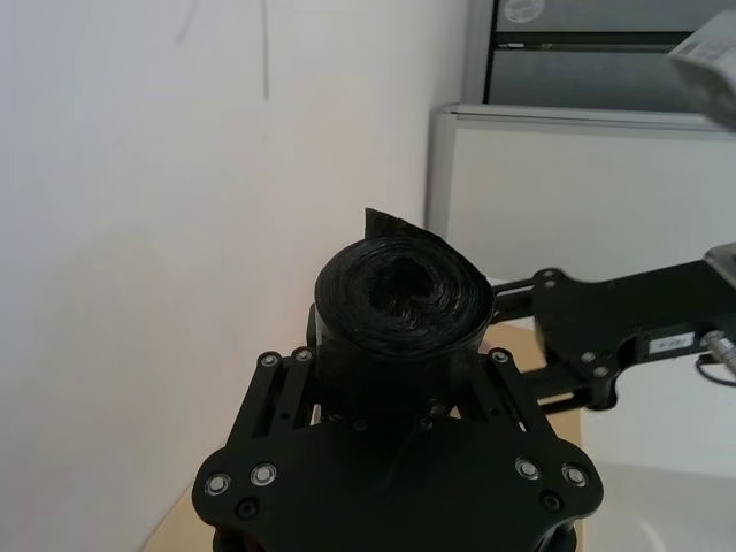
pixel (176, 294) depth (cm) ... 27.1
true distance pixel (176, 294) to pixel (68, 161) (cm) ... 10.8
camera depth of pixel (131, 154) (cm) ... 21.0
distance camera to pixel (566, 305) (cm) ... 24.1
